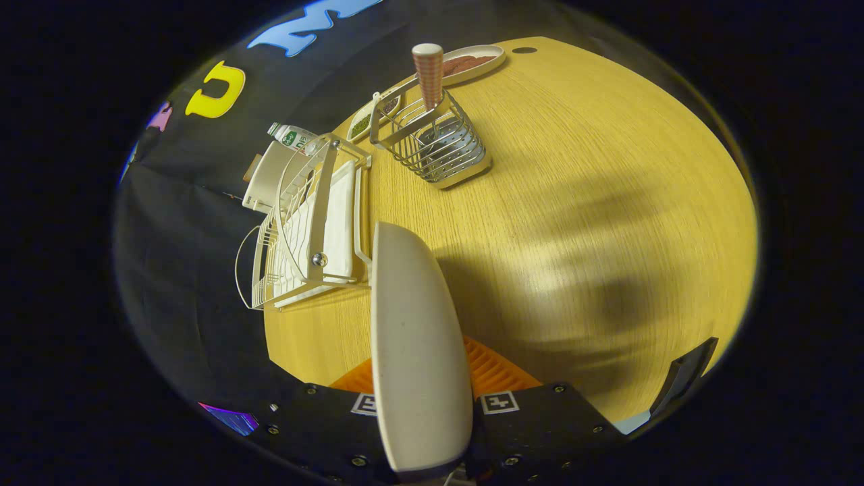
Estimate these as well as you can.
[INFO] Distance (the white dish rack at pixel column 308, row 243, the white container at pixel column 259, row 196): 36.4 centimetres.
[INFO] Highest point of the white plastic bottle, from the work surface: 18.8 centimetres.
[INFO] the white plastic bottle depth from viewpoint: 34.9 centimetres.
